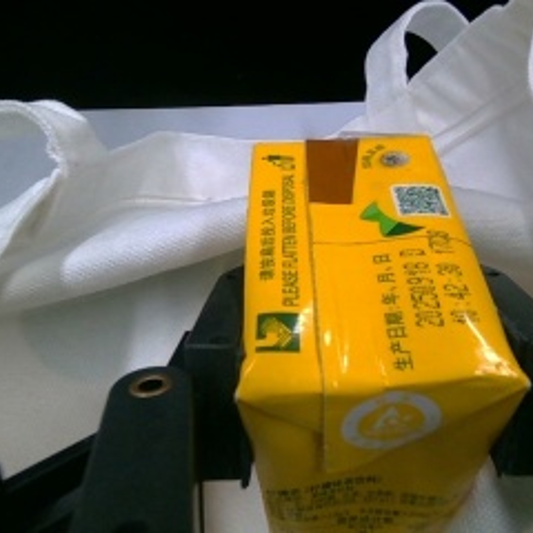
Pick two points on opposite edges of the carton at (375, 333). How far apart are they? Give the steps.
Physical size ≈ 3.5 cm
Edges: (245, 333), (503, 333)
Size in pixels = 503 - 245 = 258 px
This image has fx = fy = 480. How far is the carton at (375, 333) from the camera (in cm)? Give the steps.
Distance = focal length × physical size / size in pixels = 480 × 3.5 / 258 = 6.5 cm
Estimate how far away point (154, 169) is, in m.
0.188
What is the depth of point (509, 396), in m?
0.065
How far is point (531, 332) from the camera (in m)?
0.072
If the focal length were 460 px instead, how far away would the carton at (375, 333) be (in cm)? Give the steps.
Distance = focal length × physical size / size in pixels = 460 × 3.5 / 258 = 6.2 cm
